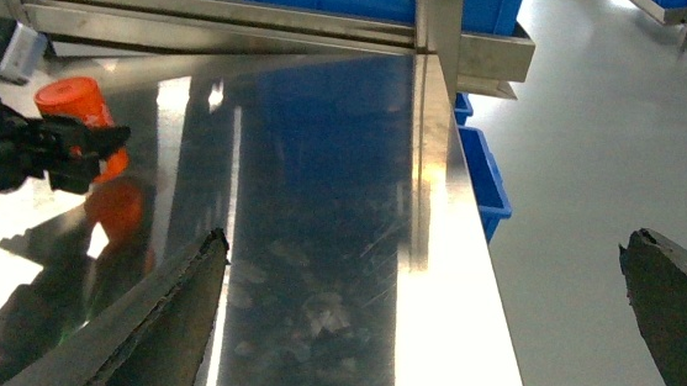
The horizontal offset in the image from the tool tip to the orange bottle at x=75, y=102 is 26 cm to the left.
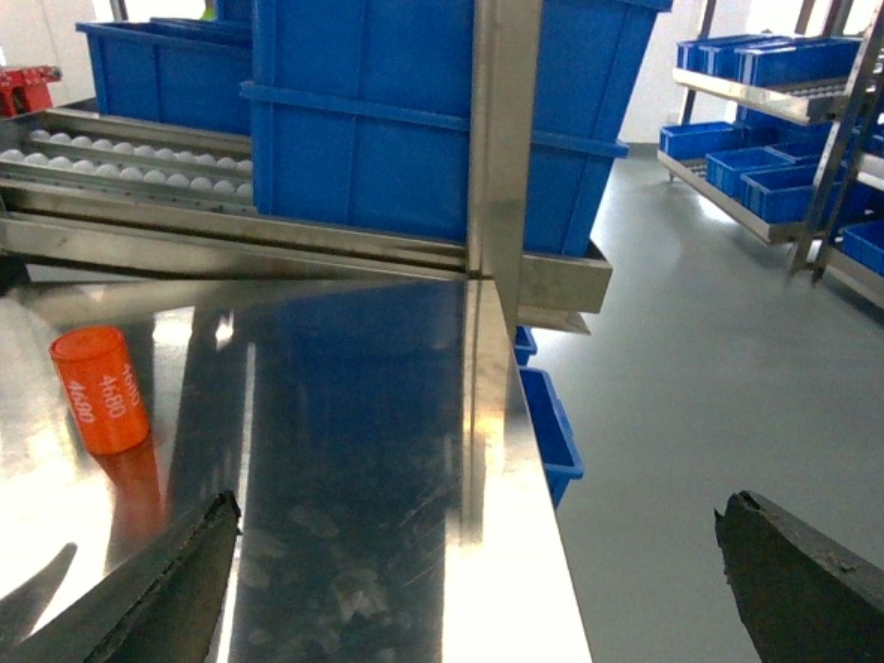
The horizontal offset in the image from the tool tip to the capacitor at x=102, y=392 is 24 cm to the left.
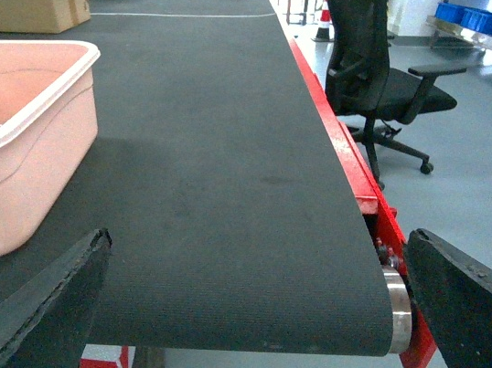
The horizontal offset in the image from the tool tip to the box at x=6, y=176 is 21 cm to the left.
